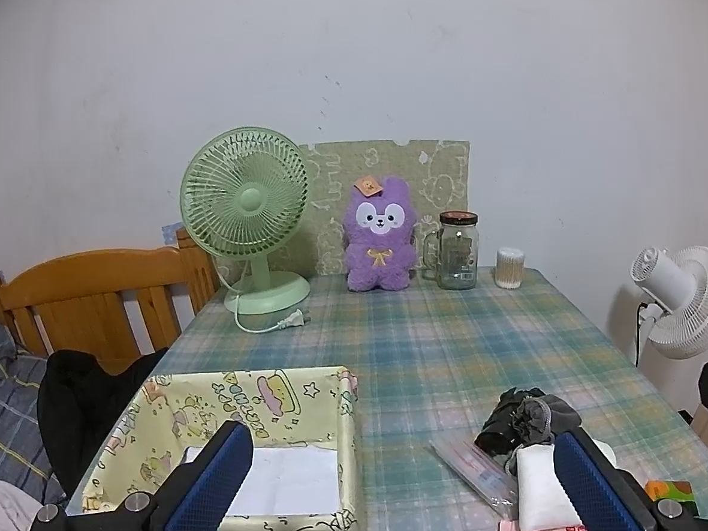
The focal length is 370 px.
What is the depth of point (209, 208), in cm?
48.6
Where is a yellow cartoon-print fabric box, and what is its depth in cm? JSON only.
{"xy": [295, 407], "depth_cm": 31.3}
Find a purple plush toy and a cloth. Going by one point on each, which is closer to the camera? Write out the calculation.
Purple plush toy: at (378, 223), depth: about 66.7 cm
Cloth: at (545, 507), depth: about 24.2 cm
Depths: 24.2 < 66.7
Answer: cloth
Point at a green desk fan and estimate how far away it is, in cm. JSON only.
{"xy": [245, 185], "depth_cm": 49.3}
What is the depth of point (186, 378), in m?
0.294
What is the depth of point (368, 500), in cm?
29.6
